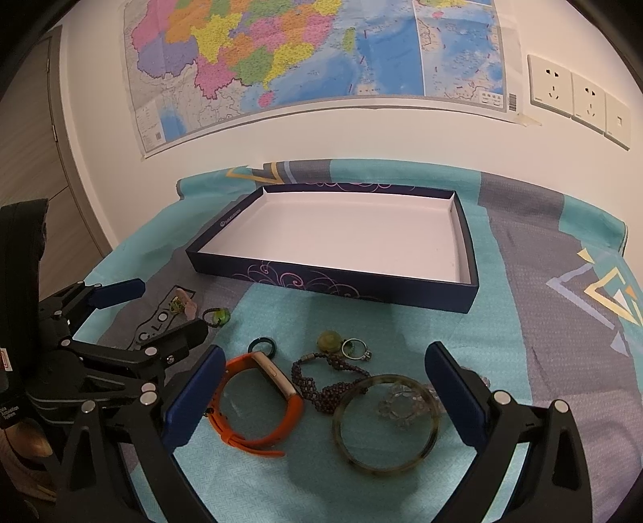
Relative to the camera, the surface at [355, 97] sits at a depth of 12 inches.
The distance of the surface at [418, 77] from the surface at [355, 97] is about 4 inches.
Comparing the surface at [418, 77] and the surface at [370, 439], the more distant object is the surface at [418, 77].
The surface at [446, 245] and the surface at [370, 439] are 8 inches apart.
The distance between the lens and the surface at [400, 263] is 9 inches.
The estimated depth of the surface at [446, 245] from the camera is 10 inches.
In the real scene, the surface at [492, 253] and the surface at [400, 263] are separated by 4 inches, point to point.
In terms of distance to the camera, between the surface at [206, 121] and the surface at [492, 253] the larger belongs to the surface at [206, 121].
